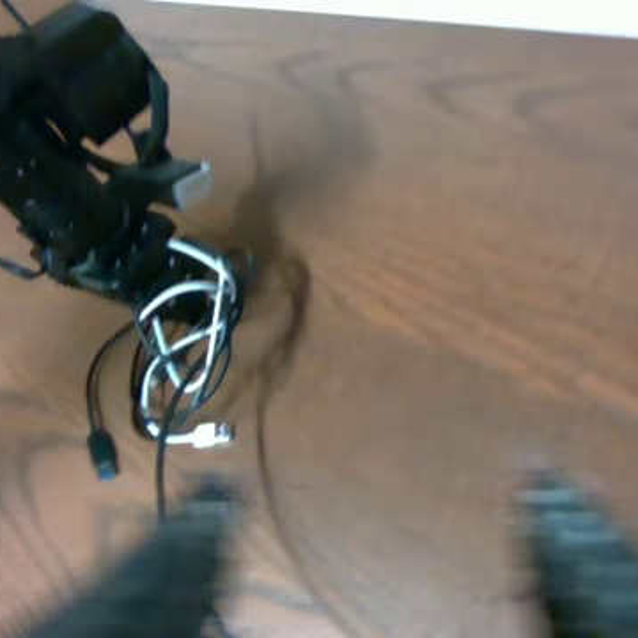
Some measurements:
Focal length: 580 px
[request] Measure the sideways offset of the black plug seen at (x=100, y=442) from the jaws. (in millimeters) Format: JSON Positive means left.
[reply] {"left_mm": 207}
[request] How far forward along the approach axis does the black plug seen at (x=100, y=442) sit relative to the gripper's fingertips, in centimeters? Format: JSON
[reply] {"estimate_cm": 28.9}
